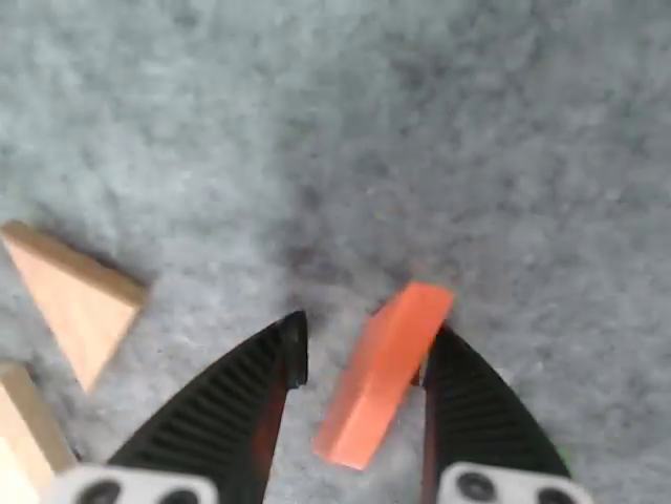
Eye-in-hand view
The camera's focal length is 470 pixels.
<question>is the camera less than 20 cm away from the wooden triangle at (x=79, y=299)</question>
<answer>yep</answer>
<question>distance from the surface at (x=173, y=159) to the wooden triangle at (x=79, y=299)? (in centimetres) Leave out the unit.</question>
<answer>4.0</answer>
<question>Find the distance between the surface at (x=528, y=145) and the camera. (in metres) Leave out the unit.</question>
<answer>0.097</answer>
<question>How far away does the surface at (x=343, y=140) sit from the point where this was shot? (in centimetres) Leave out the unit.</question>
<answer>9.9</answer>
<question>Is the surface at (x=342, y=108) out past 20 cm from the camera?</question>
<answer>nope</answer>
